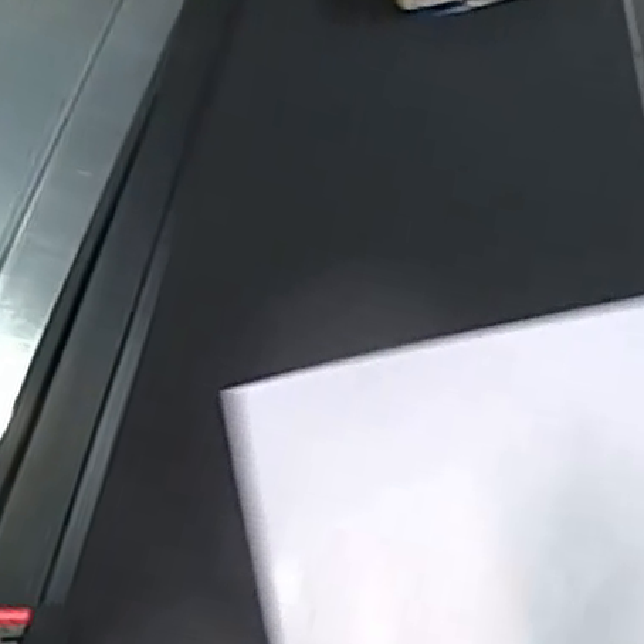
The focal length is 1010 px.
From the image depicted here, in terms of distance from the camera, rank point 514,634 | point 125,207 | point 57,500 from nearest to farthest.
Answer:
point 514,634
point 57,500
point 125,207

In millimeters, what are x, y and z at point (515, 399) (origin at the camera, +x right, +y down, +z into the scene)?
(63, 25, 321)

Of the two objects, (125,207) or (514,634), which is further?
(125,207)

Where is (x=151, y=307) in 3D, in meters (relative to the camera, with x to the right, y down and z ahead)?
(-0.125, -0.011, 0.772)

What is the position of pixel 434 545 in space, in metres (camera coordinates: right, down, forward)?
(0.035, 0.069, 0.312)

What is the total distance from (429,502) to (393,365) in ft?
0.146

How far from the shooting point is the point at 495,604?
0.323 metres

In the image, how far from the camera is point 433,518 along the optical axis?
31.1 centimetres

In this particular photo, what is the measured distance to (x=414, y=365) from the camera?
30.7 cm

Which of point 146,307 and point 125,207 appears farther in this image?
point 125,207

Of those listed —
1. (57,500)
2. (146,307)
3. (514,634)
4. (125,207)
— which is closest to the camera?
(514,634)

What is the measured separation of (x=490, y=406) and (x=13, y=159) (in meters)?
0.846

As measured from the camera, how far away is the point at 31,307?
90.8 centimetres

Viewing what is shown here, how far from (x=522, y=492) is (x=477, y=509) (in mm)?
18

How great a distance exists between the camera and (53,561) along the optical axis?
0.633 meters

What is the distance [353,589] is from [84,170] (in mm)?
810

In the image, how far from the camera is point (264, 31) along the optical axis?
3.335 feet

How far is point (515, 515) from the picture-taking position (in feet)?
1.059

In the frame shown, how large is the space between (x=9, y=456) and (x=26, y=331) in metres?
0.209

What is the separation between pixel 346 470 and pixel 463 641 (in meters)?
0.072

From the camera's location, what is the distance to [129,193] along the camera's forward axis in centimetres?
86.8

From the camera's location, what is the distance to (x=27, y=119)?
1111 millimetres

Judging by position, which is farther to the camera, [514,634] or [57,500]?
[57,500]
